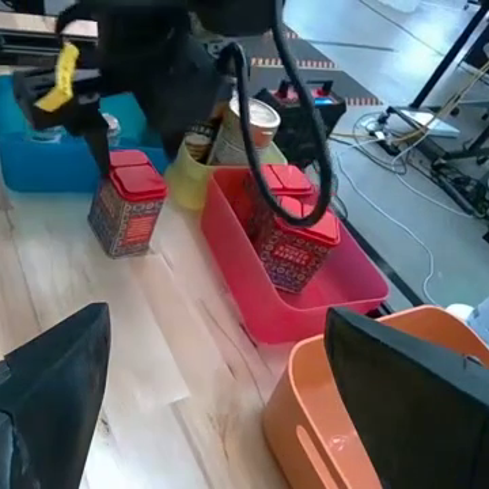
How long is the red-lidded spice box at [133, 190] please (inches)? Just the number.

3.8

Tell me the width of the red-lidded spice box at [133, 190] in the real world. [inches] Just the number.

2.5

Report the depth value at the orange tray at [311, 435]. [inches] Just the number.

11.0

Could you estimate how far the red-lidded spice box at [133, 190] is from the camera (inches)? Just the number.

14.9

